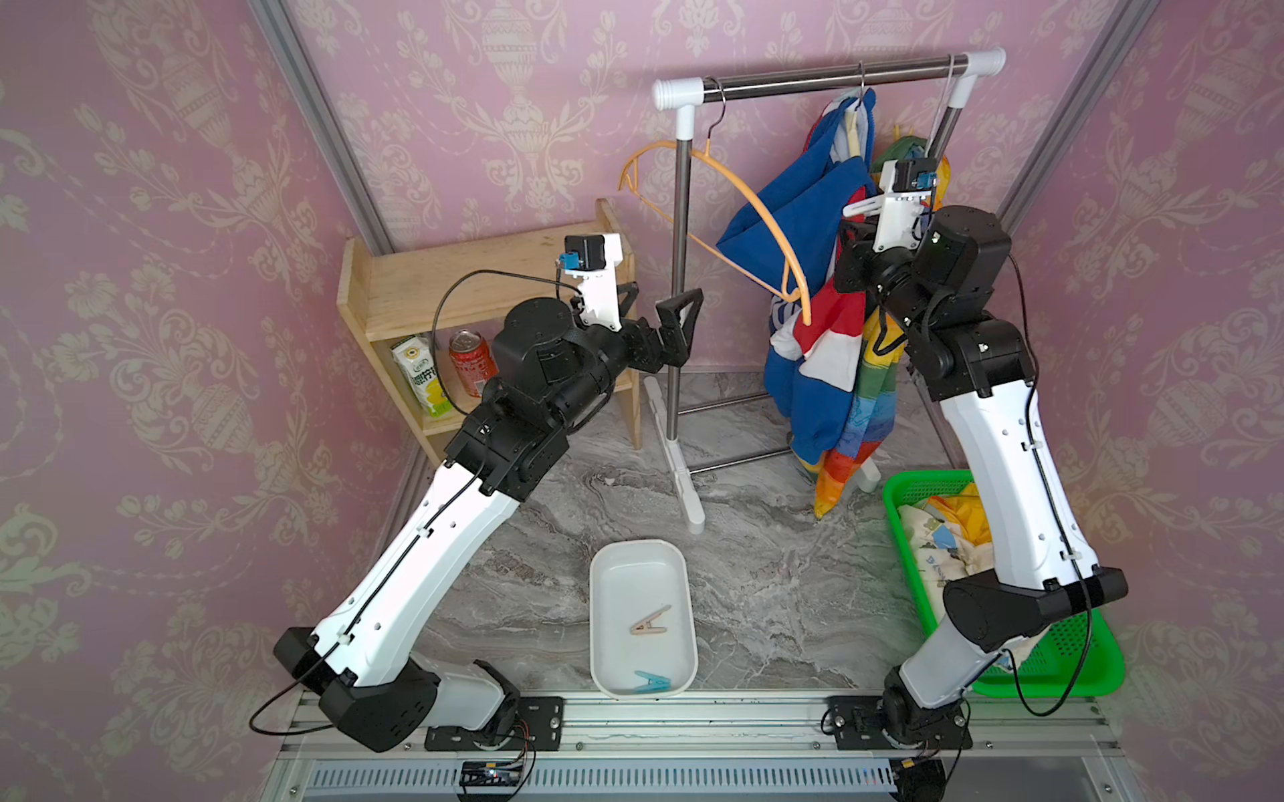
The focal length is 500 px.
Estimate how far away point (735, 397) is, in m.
1.167
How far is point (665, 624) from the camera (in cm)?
84.7
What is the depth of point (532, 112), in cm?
81.7
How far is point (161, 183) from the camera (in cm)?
56.2
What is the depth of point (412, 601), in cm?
40.1
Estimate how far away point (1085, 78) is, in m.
0.751
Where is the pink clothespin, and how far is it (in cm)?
(644, 627), 83.8 cm
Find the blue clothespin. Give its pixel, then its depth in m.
(653, 684), 0.788 m
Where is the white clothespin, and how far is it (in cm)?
(608, 622), 85.2 cm
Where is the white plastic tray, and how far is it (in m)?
(643, 616), 0.852 m
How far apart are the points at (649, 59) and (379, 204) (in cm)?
56.0
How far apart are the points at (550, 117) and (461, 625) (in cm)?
87.1
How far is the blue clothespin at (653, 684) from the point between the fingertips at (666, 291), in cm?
60.9
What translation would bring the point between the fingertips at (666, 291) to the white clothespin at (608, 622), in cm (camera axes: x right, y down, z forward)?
-9.2, 49.7, 28.2
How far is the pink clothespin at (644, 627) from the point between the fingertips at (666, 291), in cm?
56.7
